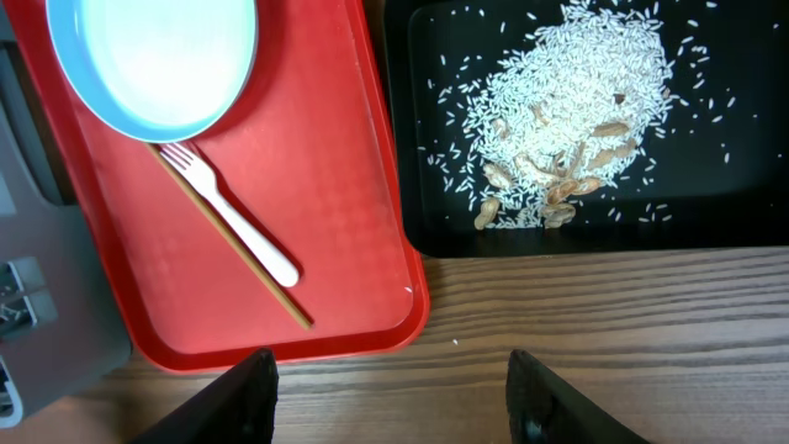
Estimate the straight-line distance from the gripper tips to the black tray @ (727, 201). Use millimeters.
About 291 millimeters straight-line.
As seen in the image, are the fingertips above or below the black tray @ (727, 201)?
The fingertips appear below the black tray @ (727, 201) in the image.
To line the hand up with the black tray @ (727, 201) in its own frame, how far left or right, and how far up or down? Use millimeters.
It's 227 millimeters right and 28 millimeters down.
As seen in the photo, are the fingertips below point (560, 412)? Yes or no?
No.
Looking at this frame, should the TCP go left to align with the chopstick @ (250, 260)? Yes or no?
Yes
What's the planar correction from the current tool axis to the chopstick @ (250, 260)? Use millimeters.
Move 124 millimeters left and 106 millimeters down.
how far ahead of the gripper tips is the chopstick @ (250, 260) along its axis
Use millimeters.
That'd be 231 millimeters.
